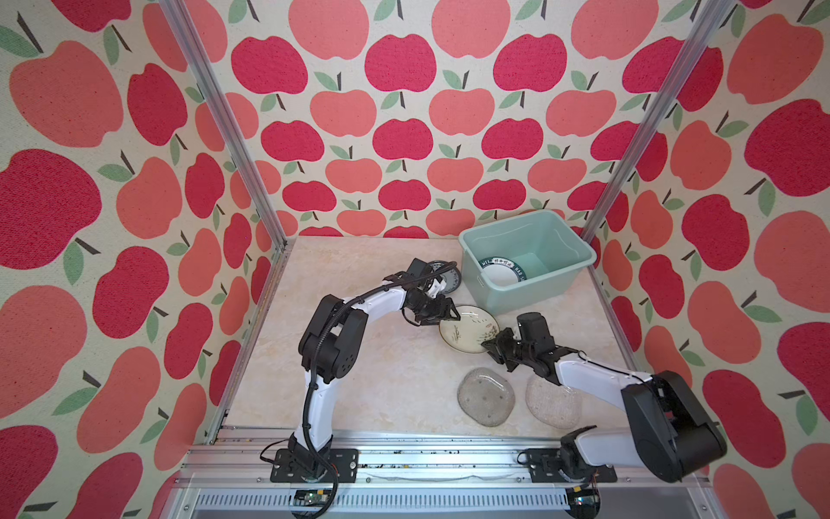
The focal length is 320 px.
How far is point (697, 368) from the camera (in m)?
0.760
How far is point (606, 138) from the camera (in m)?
0.959
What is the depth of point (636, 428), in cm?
46.5
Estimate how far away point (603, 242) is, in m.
1.149
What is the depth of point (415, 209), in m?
1.170
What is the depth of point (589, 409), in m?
0.833
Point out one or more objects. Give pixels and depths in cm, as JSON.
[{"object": "grey glass plate", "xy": [485, 396], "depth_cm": 86.7}]
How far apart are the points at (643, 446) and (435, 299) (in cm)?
53.6
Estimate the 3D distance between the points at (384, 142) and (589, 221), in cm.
80.1
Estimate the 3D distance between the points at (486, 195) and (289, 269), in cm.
76.1
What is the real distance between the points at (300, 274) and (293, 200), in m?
0.266
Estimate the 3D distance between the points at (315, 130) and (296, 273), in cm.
49.3
